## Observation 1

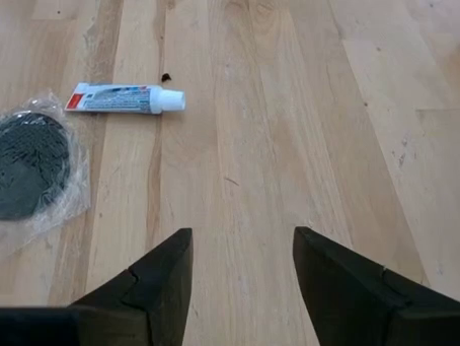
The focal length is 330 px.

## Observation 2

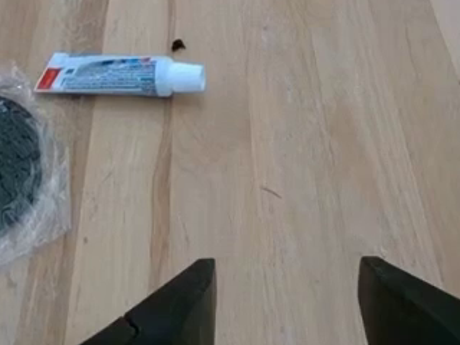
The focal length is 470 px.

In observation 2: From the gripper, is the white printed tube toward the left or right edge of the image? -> left
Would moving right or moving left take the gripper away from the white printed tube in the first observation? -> right
